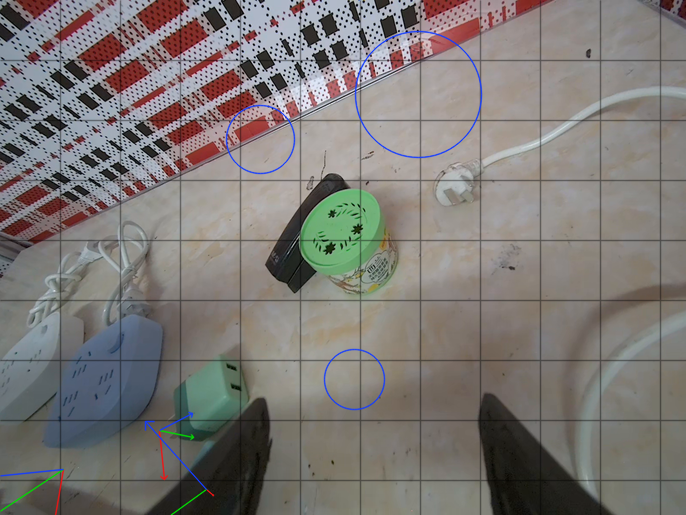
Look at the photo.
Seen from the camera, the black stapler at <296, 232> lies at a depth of 25.0 cm.
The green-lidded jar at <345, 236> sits 21.1 cm from the camera.
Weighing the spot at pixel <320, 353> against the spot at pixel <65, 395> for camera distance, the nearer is the spot at pixel <320, 353>.
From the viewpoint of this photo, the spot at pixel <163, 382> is 29.5 cm away.
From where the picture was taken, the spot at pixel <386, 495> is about 16.6 cm away.
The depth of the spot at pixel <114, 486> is 26.2 cm.
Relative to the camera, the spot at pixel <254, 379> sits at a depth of 24.9 cm.
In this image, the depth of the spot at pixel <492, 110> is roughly 27.5 cm.
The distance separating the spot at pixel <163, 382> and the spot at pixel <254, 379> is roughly 11.0 cm.
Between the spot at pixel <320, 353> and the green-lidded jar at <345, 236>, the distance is 8.9 cm.
